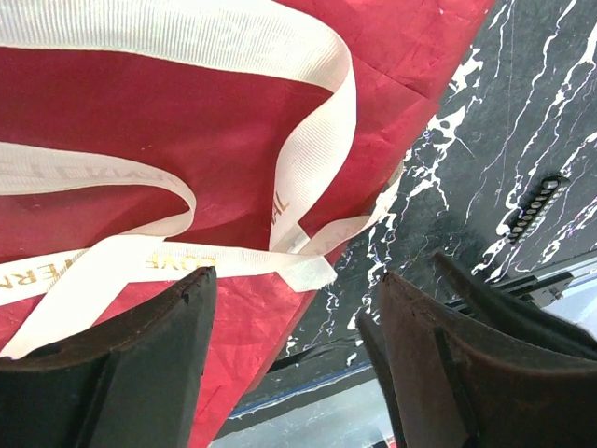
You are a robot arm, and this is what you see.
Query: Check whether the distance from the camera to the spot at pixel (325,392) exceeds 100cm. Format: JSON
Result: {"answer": false}
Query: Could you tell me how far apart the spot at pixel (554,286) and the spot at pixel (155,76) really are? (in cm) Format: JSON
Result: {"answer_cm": 57.7}
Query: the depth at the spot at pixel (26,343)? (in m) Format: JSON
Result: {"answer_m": 0.195}
